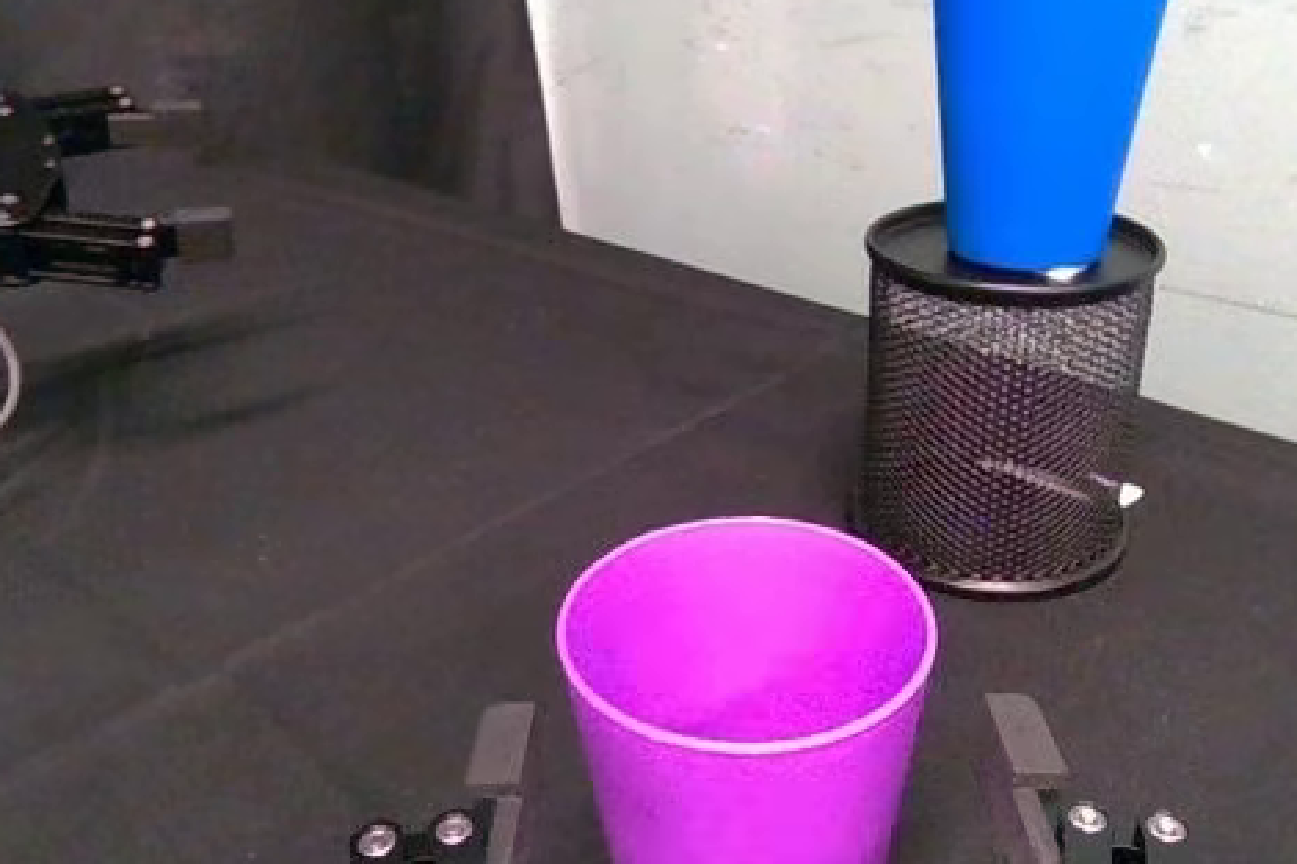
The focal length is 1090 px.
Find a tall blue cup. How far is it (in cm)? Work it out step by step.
Position in the image: (1047, 31)
Opposite edges: (942, 111), (1138, 107)
Apparent size = √((1138 - 942)² + (111 - 107)²) = 196 px
Physical size ≈ 4.9 cm
Distance = focal length · physical size / apparent size = 1090 · 4.9 / 196 = 27.2 cm
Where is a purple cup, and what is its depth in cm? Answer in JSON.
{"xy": [746, 658], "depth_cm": 22.2}
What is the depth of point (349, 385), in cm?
47.4
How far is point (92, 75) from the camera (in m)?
0.793
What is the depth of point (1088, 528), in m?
0.319
